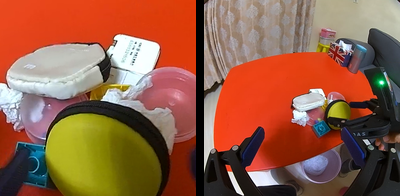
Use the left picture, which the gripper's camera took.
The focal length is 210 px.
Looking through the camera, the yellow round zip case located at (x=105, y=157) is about 10.3 centimeters away.
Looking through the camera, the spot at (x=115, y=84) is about 15.9 centimeters away.
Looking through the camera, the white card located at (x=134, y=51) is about 18.9 centimeters away.
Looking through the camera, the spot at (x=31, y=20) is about 25.3 centimeters away.
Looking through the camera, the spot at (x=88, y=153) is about 10.5 centimeters away.
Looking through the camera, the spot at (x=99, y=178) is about 10.7 centimeters away.
